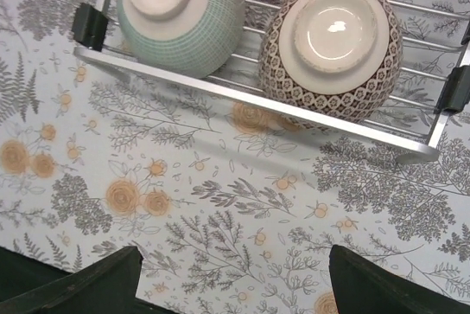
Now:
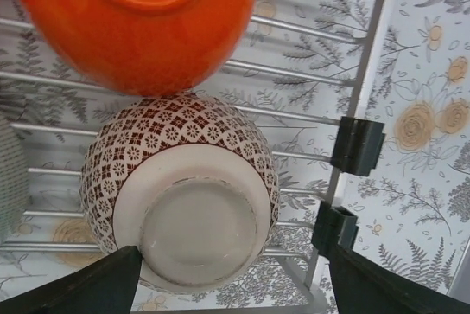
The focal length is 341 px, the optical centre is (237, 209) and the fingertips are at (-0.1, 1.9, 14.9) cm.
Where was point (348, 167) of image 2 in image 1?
out of view
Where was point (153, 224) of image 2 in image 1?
[307, 19]
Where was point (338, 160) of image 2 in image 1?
[468, 34]
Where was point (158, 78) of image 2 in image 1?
out of view
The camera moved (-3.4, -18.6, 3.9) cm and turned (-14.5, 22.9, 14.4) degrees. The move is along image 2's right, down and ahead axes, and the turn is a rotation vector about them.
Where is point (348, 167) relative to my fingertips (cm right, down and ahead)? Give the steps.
In image 1: out of view, so can't triangulate
Depth ≈ 18.8 cm
Right of the camera = (x - centre x) · depth / focal length = (348 - 237) · 18.8 / 341 = 6.1 cm
Down from the camera = (y - centre y) · depth / focal length = (167 - 209) · 18.8 / 341 = -2.3 cm
Offset = (right, down, depth) - fingertips = (6.1, -2.3, 18.8) - (-0.1, 1.9, 14.9) = (6.2, -4.2, 3.9) cm
Would the fingertips close on that exact spot? no
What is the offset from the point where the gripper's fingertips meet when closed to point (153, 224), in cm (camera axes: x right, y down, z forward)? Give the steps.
In image 1: (307, 19)
Lens distortion: small
With the camera's turn undone = (307, 19) rotated by (14.5, -22.9, -14.4) degrees = (94, -121)
Shift in y = -121 - 224 = -345 px
Pixels from centre = -121 - 209 = -330 px
Depth = (focal length · move down - pixels from centre · move ahead) / shift = (341 · (-18.6) - (-330) · 3.9) / (-345) = (-6342.6 - (-1287)) / (-345) = -5055.6 / (-345) = 14.7 cm
Right of the camera = (x - centre x) · depth / focal length = (153 - 237) · 14.7 / 341 = -3.6 cm
Down from the camera = (y - centre y) · depth / focal length = (224 - 209) · 14.7 / 341 = 0.6 cm
Offset = (right, down, depth) - fingertips = (-3.6, 0.6, 14.7) - (-0.1, 1.9, 14.9) = (-3.5, -1.3, -0.2) cm
Would the fingertips close on that exact spot? maybe
